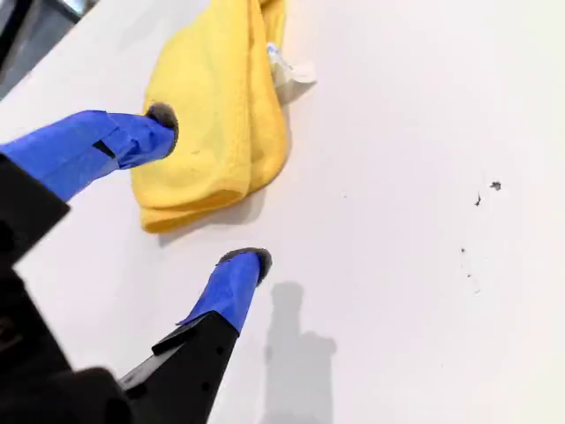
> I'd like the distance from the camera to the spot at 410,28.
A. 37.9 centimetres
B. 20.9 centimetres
B.
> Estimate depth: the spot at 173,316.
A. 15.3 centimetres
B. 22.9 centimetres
B.
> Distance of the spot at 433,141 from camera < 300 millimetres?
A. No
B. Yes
B.
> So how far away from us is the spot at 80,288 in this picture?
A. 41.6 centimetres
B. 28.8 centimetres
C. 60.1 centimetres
B.
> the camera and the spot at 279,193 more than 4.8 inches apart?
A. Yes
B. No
A.
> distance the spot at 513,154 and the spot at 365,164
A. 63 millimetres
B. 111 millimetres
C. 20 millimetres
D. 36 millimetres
A.
